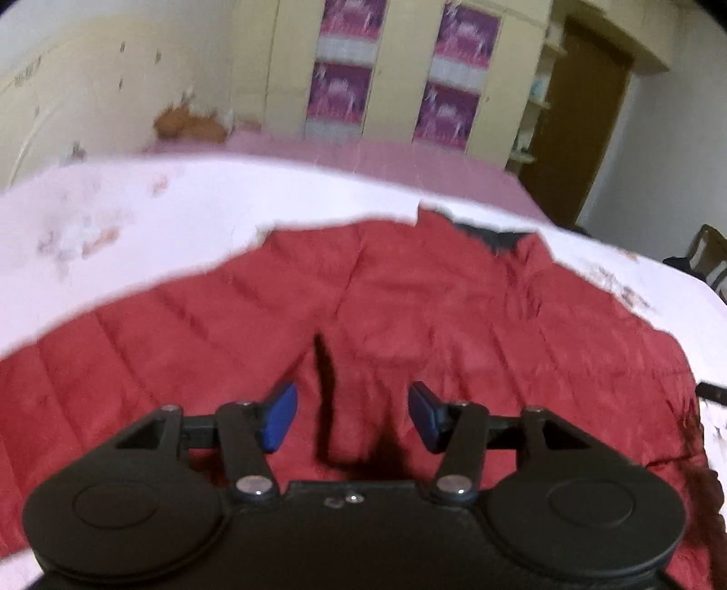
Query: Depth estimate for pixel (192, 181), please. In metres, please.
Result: Looks like 0.40 m.
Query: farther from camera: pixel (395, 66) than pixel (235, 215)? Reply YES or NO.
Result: YES
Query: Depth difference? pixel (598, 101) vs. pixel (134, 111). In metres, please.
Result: Approximately 0.99 m.
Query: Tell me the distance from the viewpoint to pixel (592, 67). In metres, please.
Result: 1.84 m or so.
